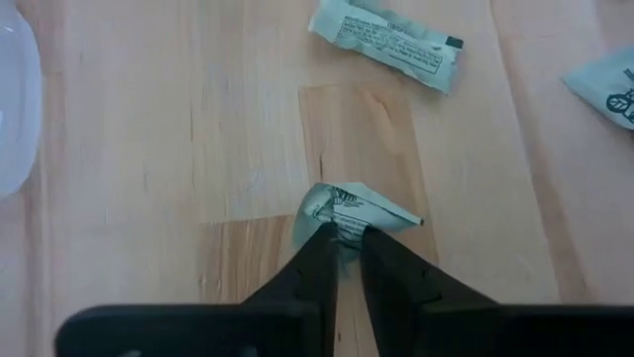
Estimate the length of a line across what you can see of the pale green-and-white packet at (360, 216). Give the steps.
Actual span ≈ 2.8 cm
Opposite edges: (344, 262), (370, 188)
Apparent span = √((370 − 344)² + (262 − 188)²) = 78 px
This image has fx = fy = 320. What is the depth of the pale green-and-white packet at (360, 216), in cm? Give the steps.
Distance = focal length × actual span / apparent span = 320 × 2.8 / 78 = 11.5 cm
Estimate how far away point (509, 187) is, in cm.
12.3
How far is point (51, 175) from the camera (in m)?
0.114
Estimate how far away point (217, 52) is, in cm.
12.5
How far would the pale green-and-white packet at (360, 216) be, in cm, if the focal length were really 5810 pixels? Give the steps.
Distance = focal length × actual span / apparent span = 5810 × 2.8 / 78 = 208.6 cm
